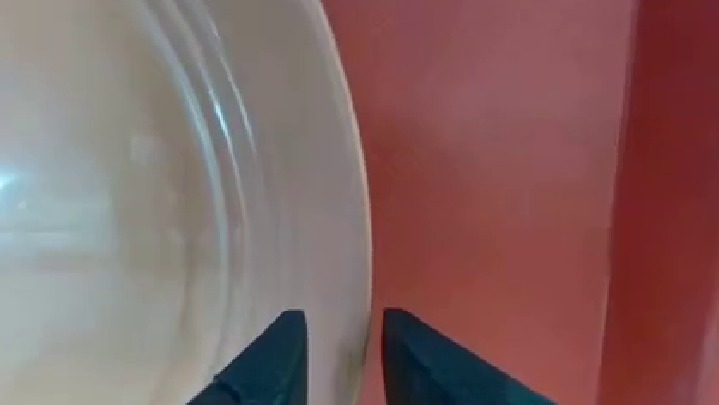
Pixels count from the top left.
How far off is pixel <380, 153> from whoever took this picture?
a: 13.6 cm
b: 20.1 cm
c: 9.2 cm
Answer:
a
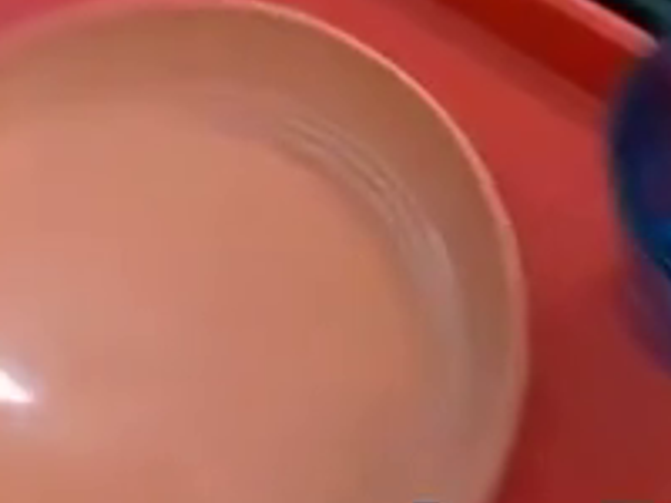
How far off is pixel <283, 440> from whoever took this picture?
a: 37.2 cm
b: 26.2 cm
Answer:
a
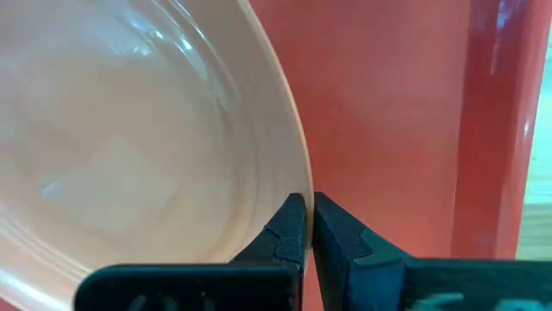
How far off is pixel <53, 191> from whoever took this picture?
a: 8.8 cm
b: 25.4 cm
c: 14.9 cm
d: 5.1 cm
Answer:
c
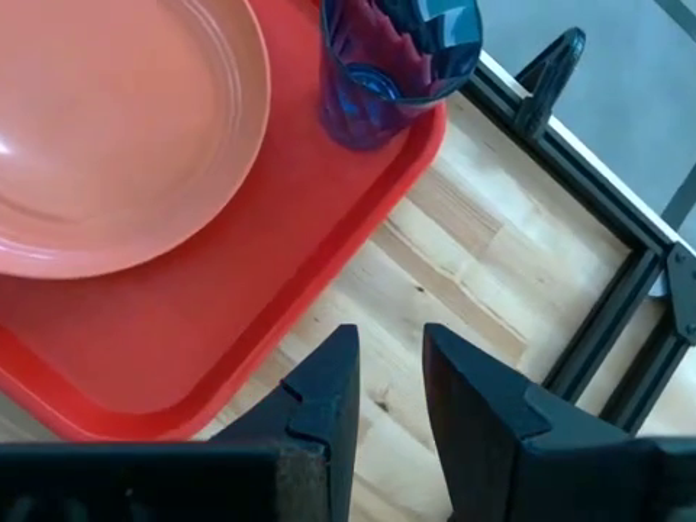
How far off is pixel <619, 89> from whoever took this picture?
a: 83.7 cm
b: 142.9 cm
c: 244.2 cm
d: 49.0 cm
Answer:
b
